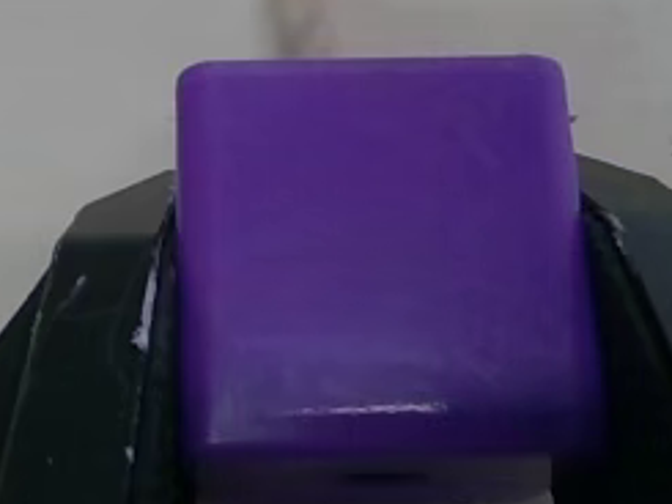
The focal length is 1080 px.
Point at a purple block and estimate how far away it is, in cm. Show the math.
Pixel: (382, 272)
Edge pixels: (180, 291), (589, 279)
Span in pixels = √((589 − 180)² + (291 − 279)²) = 409 px
Actual span ≈ 2.8 cm
Distance from the camera = focal length × actual span ÷ span in pixels = 1080 × 2.8 ÷ 409 = 7.4 cm
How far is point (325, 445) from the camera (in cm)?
6.9
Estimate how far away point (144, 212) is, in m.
0.08
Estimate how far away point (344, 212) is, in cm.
7.6
